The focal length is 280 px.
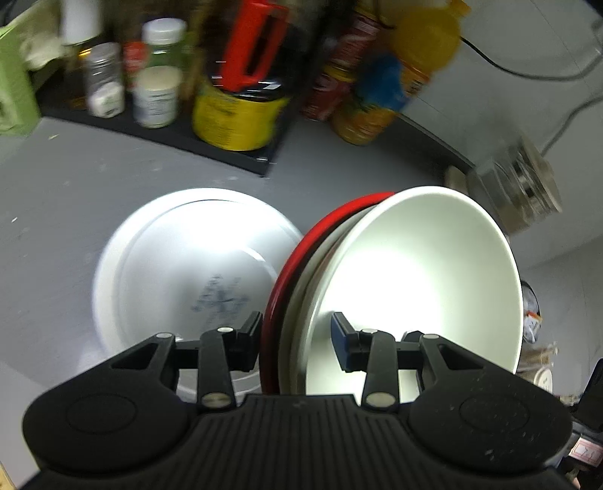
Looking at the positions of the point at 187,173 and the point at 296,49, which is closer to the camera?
the point at 296,49

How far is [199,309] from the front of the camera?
0.769 feet

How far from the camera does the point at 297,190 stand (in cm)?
34.3

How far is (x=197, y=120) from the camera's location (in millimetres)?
273

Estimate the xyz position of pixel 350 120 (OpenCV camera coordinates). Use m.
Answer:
(0.075, -0.193, 0.380)

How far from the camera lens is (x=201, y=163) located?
0.305 metres

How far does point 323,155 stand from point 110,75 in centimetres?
30.4

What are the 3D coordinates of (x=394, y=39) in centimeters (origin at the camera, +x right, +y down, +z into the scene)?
(12.0, -26.6, 26.5)

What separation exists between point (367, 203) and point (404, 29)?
0.928 ft

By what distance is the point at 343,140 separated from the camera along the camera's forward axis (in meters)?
0.412

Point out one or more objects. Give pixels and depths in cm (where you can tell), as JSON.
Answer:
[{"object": "grey counter", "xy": [56, 196]}, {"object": "red-rimmed bowl", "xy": [297, 256]}, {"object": "white bowl", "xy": [414, 283], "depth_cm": 18.1}, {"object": "white plate", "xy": [181, 256], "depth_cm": 24.2}]

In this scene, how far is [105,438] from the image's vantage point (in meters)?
0.039

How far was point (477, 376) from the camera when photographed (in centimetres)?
6.2

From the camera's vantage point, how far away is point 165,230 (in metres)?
0.235

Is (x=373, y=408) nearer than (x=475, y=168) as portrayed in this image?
Yes

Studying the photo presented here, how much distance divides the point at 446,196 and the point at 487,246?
0.046m

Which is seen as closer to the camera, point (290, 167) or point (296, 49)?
point (296, 49)

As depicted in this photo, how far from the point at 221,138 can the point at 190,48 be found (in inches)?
4.39
